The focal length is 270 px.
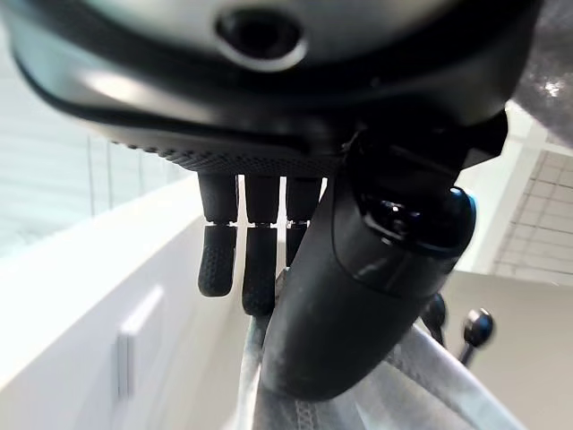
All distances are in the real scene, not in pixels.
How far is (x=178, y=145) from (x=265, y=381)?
0.091 meters

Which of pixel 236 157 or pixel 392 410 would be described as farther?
pixel 392 410

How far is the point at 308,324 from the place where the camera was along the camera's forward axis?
8.7 centimetres

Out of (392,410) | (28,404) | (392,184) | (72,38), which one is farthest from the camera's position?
(28,404)

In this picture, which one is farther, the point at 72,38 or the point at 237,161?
the point at 237,161

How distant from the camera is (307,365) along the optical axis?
9.4 cm

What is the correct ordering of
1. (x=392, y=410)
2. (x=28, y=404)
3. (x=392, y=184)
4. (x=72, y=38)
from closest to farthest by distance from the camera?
(x=72, y=38) → (x=392, y=184) → (x=392, y=410) → (x=28, y=404)

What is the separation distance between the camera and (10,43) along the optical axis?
0.050m

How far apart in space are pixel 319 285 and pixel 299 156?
3.7 cm

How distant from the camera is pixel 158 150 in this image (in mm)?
74

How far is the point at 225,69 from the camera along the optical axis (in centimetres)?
5.1

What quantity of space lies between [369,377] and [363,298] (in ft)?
0.222

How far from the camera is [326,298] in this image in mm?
80

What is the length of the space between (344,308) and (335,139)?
0.047 meters

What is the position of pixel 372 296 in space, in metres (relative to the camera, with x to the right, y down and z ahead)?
(0.020, 0.019, 0.074)

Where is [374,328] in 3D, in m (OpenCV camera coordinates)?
(0.022, 0.030, 0.080)

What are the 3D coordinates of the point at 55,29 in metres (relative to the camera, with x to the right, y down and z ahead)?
(-0.042, -0.034, 0.046)

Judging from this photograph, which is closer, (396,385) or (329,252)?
(329,252)

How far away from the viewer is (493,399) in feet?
0.405

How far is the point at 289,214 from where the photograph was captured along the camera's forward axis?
0.143 m

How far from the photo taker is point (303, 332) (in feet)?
0.292

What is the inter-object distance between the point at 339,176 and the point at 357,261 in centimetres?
2.2

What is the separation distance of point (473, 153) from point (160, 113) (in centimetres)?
7.4
